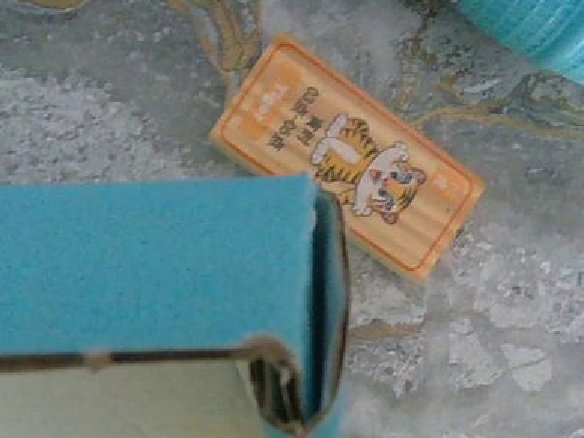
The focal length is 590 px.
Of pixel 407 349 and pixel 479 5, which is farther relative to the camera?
pixel 407 349

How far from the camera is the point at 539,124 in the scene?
0.15m

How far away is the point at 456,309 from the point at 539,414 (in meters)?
0.04

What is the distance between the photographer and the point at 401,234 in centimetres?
13.7

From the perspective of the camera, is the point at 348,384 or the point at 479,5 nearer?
the point at 479,5

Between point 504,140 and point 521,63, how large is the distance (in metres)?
0.02

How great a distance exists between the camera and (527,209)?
154 millimetres

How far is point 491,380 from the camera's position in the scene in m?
0.15

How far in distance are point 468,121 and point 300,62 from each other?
0.05m

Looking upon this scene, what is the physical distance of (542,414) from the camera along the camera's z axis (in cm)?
15.5

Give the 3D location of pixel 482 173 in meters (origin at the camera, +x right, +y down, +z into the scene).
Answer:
(0.050, -0.012, 0.153)

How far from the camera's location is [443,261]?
0.500ft

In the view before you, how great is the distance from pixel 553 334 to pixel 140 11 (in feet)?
0.44

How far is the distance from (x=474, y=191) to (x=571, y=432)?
0.08 metres

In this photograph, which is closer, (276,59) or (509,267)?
(276,59)

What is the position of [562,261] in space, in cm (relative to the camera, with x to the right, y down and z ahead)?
(7.3, 1.1, 15.5)

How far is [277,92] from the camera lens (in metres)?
0.13

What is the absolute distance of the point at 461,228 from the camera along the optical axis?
15.3 centimetres

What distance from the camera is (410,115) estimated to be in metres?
0.15

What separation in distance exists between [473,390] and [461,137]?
67 millimetres

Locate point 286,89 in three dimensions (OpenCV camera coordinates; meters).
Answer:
(-0.001, -0.029, 0.134)
